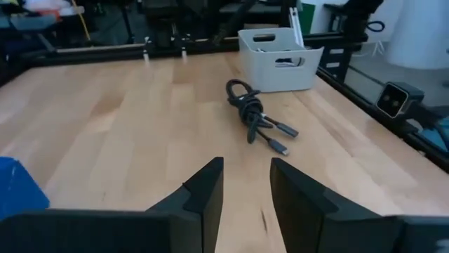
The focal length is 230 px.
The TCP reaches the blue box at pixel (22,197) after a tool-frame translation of 20.7 cm left, 8.1 cm down and 8.4 cm forward.
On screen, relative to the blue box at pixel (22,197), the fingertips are higher.
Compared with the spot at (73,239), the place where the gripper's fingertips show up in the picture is higher.
